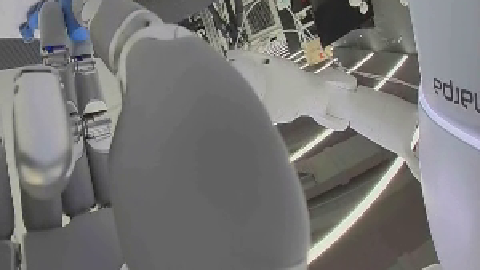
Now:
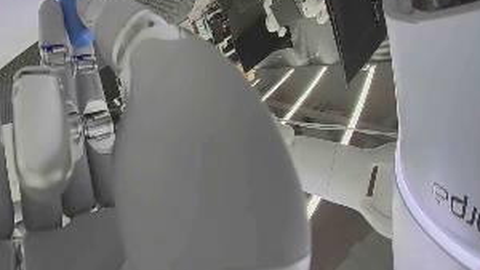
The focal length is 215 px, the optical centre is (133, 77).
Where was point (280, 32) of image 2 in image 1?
[362, 8]
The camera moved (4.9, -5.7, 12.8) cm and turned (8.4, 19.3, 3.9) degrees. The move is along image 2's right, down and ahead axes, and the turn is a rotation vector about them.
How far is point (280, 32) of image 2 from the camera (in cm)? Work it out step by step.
In image 1: (362, 8)
Lens distortion: too large to triangulate
Depth by eye: about 245.7 cm
